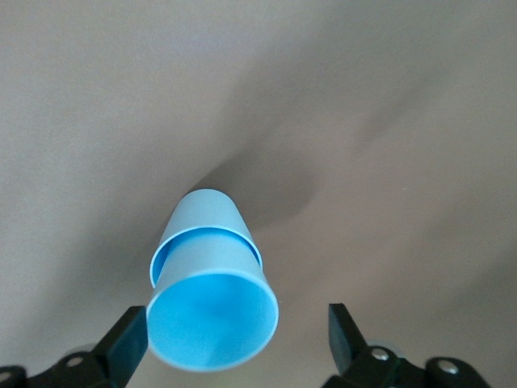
Distance of the cup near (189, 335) from the gripper fingertips, in cm? Round it.
about 4cm

